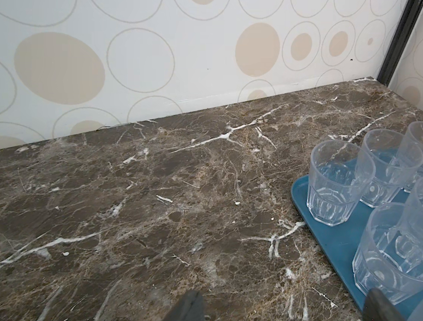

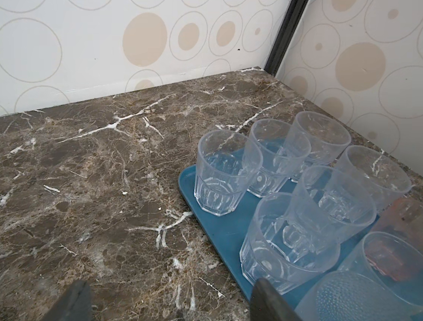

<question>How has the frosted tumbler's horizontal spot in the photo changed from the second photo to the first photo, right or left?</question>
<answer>right</answer>
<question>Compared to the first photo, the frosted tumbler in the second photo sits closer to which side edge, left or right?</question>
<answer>left</answer>
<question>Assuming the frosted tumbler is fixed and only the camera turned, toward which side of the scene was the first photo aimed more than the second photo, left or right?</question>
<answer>left</answer>
